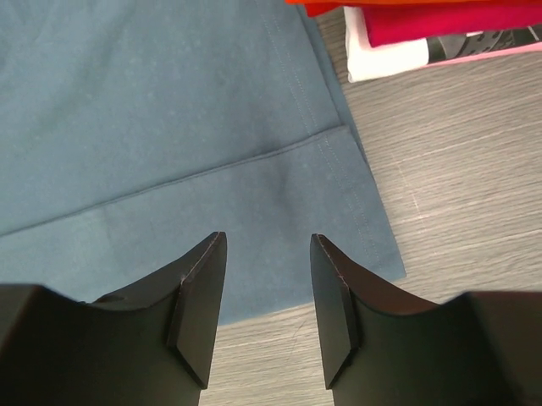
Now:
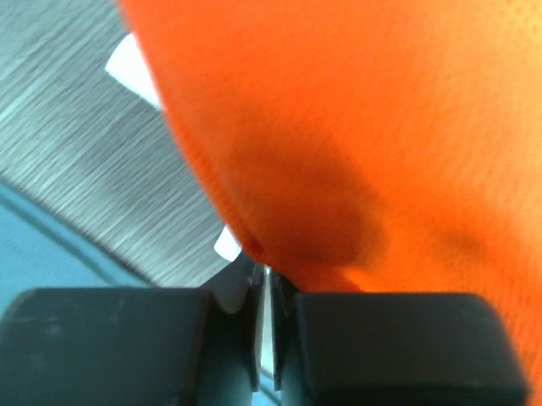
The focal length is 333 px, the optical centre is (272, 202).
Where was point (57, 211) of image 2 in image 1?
out of view
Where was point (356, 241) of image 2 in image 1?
out of view
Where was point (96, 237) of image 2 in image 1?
out of view
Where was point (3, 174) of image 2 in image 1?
out of view
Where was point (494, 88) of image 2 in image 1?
out of view
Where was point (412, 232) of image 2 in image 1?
out of view
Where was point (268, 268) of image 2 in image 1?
on the gripper
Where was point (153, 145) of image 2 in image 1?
out of view
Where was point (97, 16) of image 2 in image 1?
out of view
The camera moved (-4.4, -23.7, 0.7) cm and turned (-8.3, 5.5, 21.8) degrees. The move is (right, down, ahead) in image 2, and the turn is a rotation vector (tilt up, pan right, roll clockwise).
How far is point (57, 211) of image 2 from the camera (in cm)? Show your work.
In image 1: out of view, so can't triangulate
Depth ≈ 15.1 cm
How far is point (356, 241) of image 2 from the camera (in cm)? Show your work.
In image 1: out of view, so can't triangulate
Depth ≈ 12.8 cm
